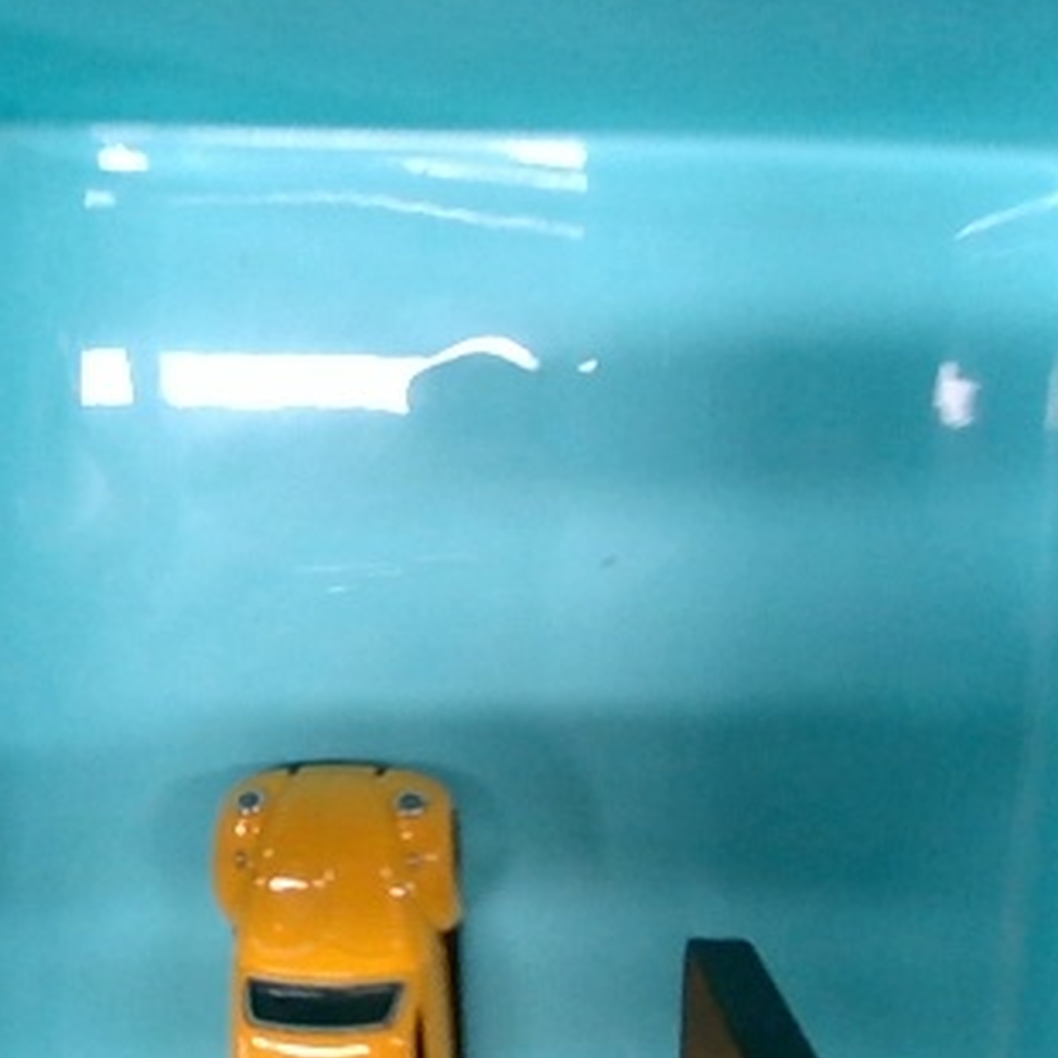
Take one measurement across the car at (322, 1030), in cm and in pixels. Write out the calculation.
True span ≈ 4.2 cm
Edge pixels: (229, 1035), (454, 1024)
Apparent span = √((454 - 229)² + (1035 - 1024)²) = 225 px
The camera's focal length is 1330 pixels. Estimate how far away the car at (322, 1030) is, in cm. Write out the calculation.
Depth = focal length × true span / apparent span = 1330 × 4.2 / 225 = 24.8 cm
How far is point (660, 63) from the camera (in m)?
0.212
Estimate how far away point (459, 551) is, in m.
0.261
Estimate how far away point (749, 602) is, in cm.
25.5
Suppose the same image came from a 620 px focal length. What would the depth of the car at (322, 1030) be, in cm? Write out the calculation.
Depth = focal length × true span / apparent span = 620 × 4.2 / 225 = 11.6 cm
